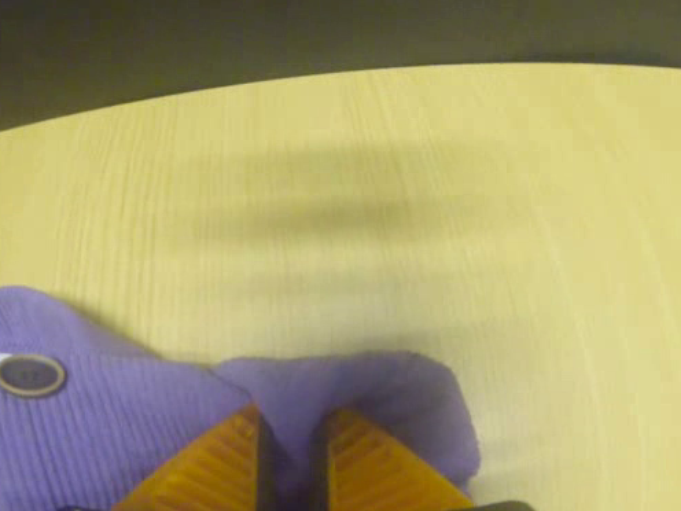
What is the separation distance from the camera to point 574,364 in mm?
176

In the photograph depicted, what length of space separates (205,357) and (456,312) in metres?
0.11

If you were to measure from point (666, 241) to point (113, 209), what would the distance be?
0.31 m

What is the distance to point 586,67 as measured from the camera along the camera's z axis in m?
0.25

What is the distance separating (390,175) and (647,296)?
156 mm

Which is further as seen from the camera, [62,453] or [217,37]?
[217,37]

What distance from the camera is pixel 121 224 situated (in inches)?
8.31

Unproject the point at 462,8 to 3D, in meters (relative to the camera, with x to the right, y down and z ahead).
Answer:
(0.073, -0.152, 0.203)

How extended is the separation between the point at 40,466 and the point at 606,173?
0.30 meters

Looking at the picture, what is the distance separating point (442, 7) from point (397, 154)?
0.10 m

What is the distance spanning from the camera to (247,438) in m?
0.12

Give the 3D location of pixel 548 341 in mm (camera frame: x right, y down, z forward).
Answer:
(95, 45, 182)

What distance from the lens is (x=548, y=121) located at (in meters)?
0.23

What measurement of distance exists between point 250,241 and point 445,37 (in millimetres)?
175

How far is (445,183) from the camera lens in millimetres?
217

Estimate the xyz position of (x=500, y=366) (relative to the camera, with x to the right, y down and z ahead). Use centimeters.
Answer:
(7.0, 5.5, 17.8)

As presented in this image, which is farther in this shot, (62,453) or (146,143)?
(146,143)

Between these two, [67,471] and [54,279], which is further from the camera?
[54,279]

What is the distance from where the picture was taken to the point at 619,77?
0.825ft

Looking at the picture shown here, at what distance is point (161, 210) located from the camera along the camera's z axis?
214 mm

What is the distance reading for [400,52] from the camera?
0.776 ft
